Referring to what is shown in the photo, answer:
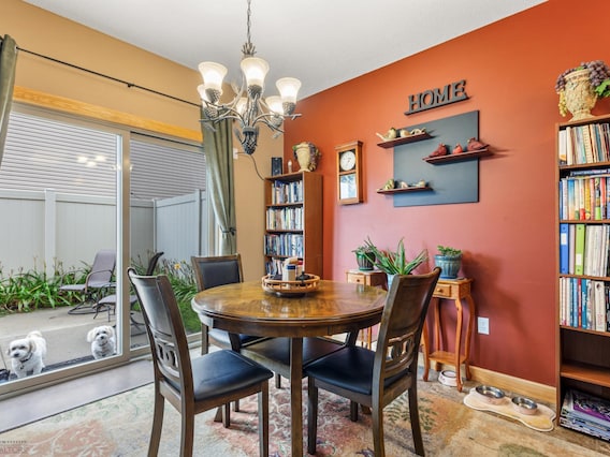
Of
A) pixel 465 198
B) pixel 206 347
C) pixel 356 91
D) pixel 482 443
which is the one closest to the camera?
pixel 482 443

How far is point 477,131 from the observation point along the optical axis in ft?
8.42

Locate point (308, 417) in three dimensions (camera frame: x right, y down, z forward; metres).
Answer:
(0.02, 0.99, 1.70)

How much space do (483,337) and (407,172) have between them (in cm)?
152

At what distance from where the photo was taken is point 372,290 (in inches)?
79.4

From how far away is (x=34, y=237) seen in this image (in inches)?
99.5

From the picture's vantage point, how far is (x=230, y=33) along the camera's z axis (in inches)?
106

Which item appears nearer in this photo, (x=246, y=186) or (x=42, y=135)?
(x=42, y=135)

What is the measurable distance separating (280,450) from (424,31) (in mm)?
3127

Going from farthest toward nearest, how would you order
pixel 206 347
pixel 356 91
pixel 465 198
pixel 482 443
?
pixel 356 91
pixel 465 198
pixel 206 347
pixel 482 443

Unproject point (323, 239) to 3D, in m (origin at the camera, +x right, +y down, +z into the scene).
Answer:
(0.22, 0.13, 3.68)

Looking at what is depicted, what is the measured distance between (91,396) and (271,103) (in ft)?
7.87

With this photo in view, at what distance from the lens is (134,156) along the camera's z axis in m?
3.01

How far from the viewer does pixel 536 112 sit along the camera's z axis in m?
2.30

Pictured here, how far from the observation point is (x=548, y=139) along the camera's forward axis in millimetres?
2246

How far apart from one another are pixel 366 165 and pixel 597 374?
92.0 inches

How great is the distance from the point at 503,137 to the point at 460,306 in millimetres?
1320

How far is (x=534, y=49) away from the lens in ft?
7.57

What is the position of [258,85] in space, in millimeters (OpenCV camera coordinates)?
(-264, -813, 1835)

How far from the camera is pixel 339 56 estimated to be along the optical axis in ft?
9.88

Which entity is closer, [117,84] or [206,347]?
[206,347]

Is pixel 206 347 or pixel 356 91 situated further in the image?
pixel 356 91

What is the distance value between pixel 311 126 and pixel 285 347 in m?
2.72
